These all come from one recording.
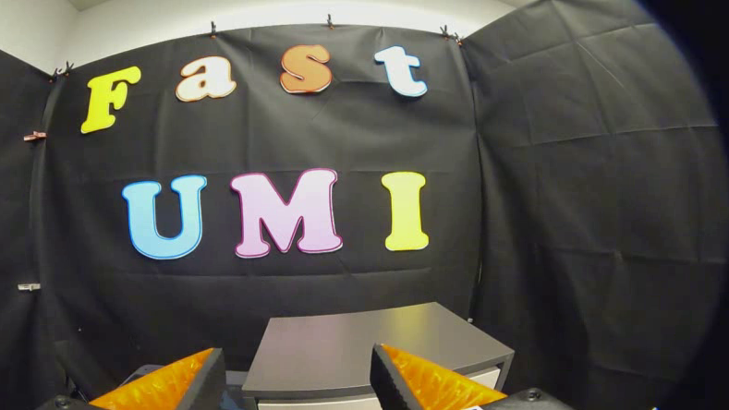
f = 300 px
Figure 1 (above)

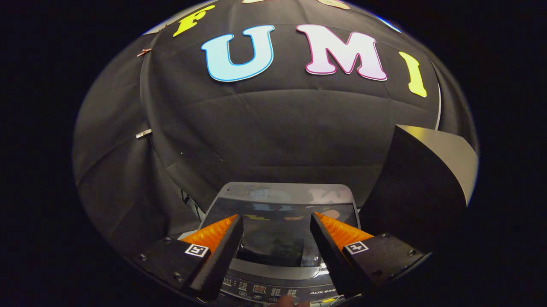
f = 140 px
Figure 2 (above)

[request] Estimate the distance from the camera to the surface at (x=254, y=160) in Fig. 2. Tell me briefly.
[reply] Somewhere near 64.4 centimeters.
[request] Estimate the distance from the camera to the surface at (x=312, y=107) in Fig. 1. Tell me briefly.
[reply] Roughly 103.7 centimeters from the viewpoint.
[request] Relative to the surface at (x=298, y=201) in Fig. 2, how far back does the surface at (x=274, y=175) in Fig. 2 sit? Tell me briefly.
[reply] Estimated 38.8 centimeters.
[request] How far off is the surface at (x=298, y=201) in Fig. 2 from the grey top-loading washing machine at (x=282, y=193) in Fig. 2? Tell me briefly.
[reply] Approximately 4.4 centimeters.
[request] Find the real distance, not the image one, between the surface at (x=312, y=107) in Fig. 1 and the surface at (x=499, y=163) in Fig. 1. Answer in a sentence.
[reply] That's roughly 72.6 centimeters.
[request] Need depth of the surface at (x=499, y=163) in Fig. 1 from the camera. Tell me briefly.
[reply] 106.0 centimeters from the camera.
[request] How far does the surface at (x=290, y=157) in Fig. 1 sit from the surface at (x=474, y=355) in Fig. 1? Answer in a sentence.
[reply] My estimate is 86.1 centimeters.
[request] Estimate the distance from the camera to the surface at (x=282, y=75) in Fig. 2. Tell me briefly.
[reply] About 42.4 centimeters.
